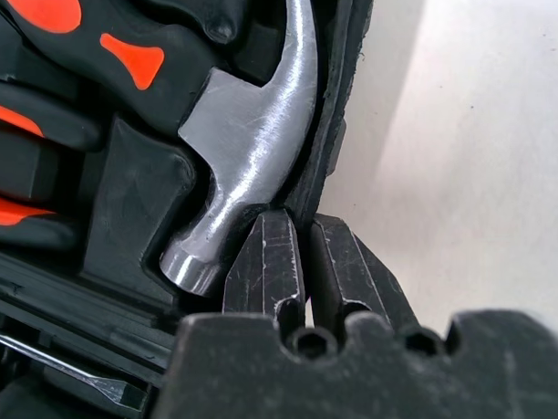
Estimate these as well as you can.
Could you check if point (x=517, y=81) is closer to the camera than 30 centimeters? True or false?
true
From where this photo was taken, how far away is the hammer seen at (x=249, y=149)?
10.5 centimeters
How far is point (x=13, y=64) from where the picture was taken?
11.7 centimeters
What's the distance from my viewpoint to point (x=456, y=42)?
11.6 centimeters
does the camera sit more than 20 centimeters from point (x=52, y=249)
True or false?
false
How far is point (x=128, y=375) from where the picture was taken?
11.1 centimeters
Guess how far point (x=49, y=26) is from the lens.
11.2 centimeters
